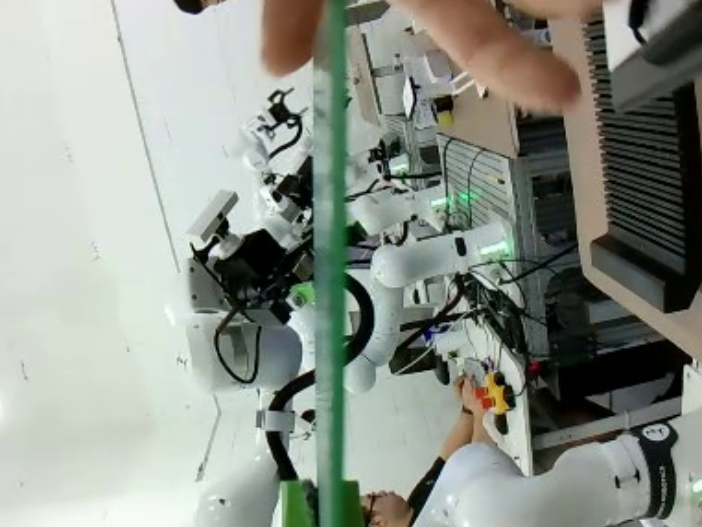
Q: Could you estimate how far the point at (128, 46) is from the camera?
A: The point at (128, 46) sits about 403.0 cm away.
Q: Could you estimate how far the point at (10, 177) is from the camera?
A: The point at (10, 177) sits about 420.7 cm away.
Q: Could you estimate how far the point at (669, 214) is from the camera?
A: The point at (669, 214) sits about 57.4 cm away.
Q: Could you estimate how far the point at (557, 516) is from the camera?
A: The point at (557, 516) sits about 71.1 cm away.
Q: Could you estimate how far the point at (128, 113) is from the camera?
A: The point at (128, 113) sits about 422.2 cm away.
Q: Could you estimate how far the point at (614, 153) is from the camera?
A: The point at (614, 153) sits about 67.8 cm away.
